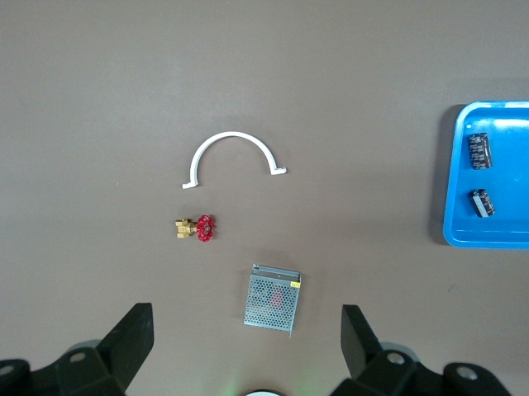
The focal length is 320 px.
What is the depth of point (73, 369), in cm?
9.9
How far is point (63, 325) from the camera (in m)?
0.716
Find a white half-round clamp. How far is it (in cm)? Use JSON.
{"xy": [274, 171], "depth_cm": 59.4}
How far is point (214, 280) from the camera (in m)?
0.671
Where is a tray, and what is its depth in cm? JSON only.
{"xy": [504, 120], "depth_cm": 57.0}
